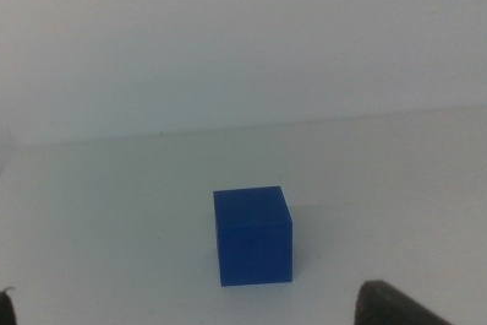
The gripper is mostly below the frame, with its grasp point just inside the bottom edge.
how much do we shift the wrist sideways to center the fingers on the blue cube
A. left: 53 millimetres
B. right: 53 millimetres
B
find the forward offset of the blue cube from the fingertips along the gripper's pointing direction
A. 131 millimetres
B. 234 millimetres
B
